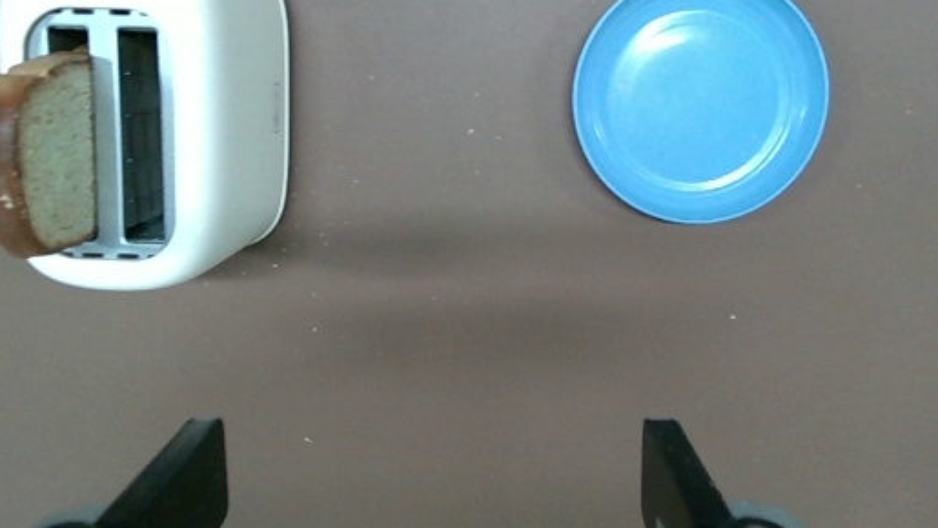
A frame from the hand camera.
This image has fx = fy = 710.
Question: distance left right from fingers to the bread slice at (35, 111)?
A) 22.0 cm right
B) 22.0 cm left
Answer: B) 22.0 cm left

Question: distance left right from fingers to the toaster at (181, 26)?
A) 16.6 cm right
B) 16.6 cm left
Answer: B) 16.6 cm left

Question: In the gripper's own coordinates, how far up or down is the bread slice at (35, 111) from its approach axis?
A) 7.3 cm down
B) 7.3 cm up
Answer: B) 7.3 cm up

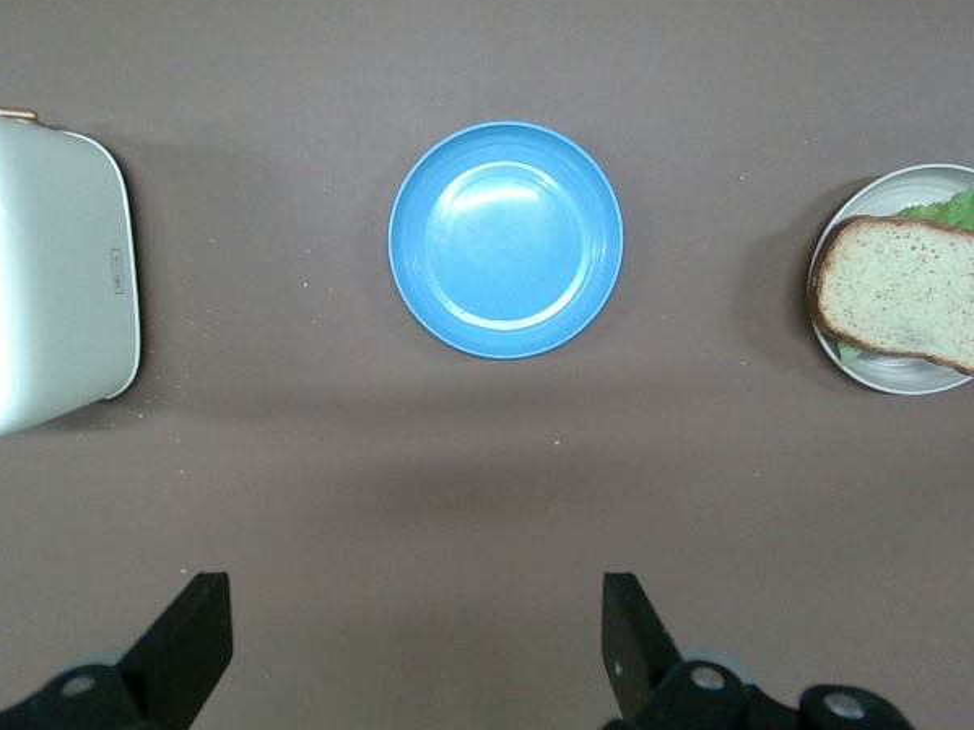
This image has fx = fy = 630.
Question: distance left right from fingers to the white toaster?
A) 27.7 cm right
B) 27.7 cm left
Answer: B) 27.7 cm left

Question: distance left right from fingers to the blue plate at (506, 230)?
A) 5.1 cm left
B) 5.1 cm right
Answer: B) 5.1 cm right

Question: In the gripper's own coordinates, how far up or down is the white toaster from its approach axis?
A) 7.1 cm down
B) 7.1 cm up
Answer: B) 7.1 cm up

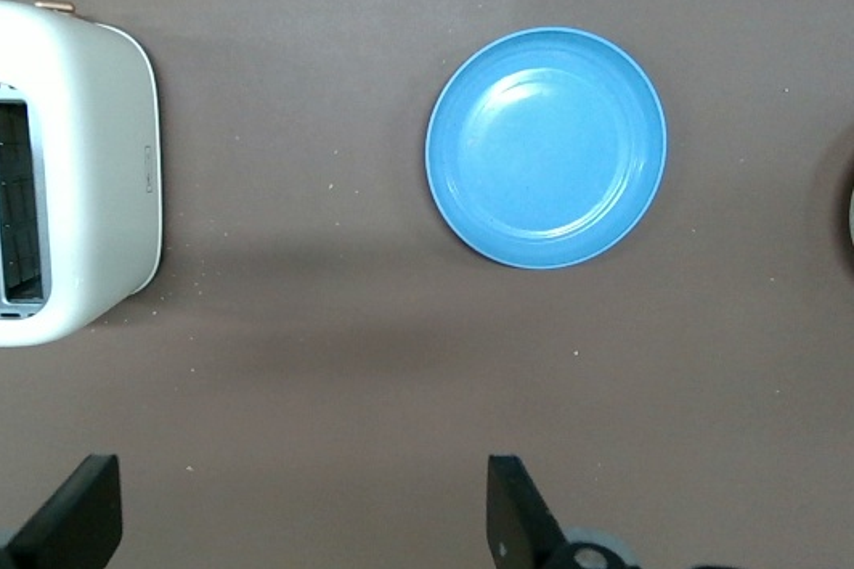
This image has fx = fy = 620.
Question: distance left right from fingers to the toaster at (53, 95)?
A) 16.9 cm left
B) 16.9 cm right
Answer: A) 16.9 cm left

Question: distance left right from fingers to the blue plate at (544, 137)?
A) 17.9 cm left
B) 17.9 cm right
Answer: B) 17.9 cm right

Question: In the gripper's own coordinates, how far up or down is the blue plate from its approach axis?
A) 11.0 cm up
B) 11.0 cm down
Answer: A) 11.0 cm up

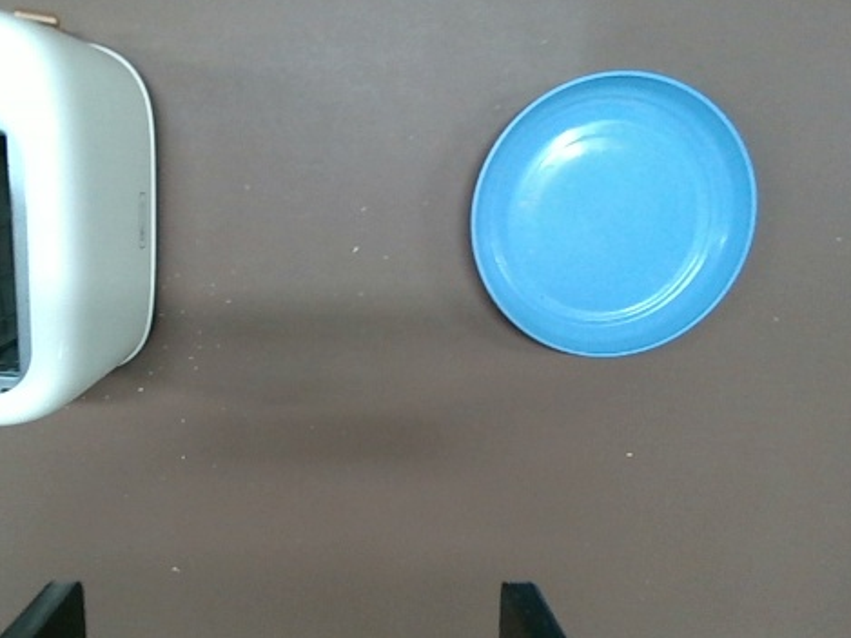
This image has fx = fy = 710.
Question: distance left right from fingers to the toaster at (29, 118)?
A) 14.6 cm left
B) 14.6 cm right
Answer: A) 14.6 cm left

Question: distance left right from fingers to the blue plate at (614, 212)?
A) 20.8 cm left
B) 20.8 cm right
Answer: B) 20.8 cm right

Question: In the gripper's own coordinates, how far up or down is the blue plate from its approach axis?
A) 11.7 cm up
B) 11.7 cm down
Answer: A) 11.7 cm up

